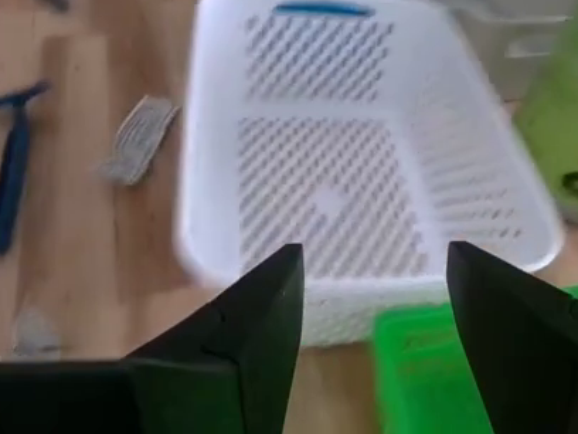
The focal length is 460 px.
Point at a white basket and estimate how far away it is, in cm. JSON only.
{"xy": [344, 138], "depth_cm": 32.0}
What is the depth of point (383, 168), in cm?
30.7
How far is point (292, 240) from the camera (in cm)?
25.9
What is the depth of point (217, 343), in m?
0.061
